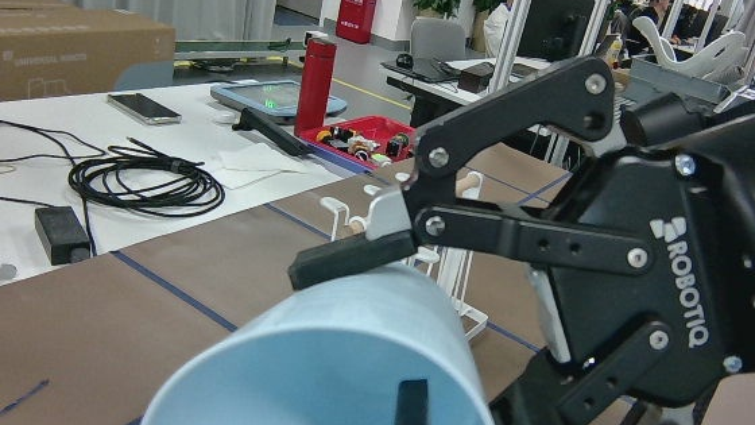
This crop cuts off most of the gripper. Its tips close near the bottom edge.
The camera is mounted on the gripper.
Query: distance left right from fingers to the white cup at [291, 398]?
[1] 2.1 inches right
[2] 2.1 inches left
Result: [2]
